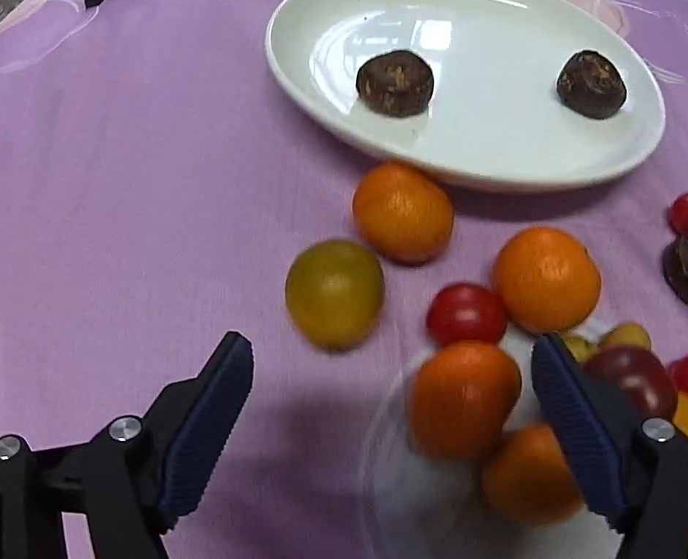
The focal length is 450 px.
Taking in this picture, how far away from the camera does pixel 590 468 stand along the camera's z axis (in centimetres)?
7.4

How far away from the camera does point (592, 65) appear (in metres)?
0.227

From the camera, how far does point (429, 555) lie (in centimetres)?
13.7

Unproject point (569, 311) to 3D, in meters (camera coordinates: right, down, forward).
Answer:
(0.083, 0.014, 0.152)

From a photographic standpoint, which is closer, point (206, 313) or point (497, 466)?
point (497, 466)

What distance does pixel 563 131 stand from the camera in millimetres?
232

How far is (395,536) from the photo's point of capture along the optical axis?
14.1cm

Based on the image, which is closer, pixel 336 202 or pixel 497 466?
pixel 497 466

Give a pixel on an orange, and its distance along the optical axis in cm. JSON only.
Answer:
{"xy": [462, 397], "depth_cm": 13.1}

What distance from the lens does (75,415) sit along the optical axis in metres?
0.159

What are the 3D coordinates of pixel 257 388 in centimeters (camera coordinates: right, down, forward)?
(-3.4, 4.2, 16.9)

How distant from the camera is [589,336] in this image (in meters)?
0.176

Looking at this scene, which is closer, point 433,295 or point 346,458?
point 346,458

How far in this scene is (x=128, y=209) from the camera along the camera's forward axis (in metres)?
0.208

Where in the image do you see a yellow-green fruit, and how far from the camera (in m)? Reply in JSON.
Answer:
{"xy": [334, 292], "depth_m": 0.156}

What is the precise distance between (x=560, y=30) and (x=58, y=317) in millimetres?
381

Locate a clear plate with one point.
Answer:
(397, 509)

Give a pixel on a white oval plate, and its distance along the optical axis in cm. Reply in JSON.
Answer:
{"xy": [470, 152], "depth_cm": 21.9}

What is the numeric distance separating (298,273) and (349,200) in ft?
0.213

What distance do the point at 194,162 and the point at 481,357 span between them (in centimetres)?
17.4

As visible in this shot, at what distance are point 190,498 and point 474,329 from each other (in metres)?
0.116
